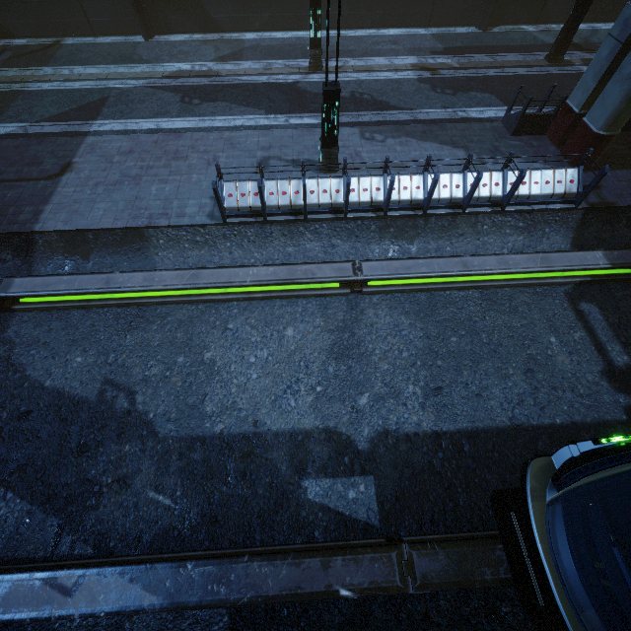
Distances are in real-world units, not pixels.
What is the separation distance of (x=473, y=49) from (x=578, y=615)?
69.7ft

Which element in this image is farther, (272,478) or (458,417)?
(458,417)

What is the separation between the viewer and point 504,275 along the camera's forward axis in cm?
939

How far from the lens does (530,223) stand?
9875 millimetres

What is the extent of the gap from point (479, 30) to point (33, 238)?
23063 millimetres

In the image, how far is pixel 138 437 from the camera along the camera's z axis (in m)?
7.29

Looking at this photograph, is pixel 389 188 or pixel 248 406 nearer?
pixel 248 406

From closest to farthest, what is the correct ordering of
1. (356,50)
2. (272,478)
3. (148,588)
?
1. (148,588)
2. (272,478)
3. (356,50)

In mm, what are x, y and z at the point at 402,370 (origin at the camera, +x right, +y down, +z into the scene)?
(2245, 1408, 8117)

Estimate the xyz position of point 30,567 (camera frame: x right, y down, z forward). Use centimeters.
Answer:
(-533, 471, 589)

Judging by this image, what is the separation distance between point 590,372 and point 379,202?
7.17 meters

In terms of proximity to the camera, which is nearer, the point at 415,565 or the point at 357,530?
the point at 415,565

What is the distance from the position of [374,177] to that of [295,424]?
23.8ft

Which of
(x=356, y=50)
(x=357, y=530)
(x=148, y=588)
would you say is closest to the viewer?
(x=148, y=588)

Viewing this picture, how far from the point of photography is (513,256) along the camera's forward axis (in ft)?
30.0

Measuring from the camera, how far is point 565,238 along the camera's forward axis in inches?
395

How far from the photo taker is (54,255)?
959 cm

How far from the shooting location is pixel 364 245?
9.85 m

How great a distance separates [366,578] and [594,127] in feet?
44.5

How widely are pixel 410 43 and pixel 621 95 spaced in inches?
444

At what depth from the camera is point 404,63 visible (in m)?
15.0

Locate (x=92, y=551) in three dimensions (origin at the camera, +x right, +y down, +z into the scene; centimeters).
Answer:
(-438, 463, 618)

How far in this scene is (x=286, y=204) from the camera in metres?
9.34
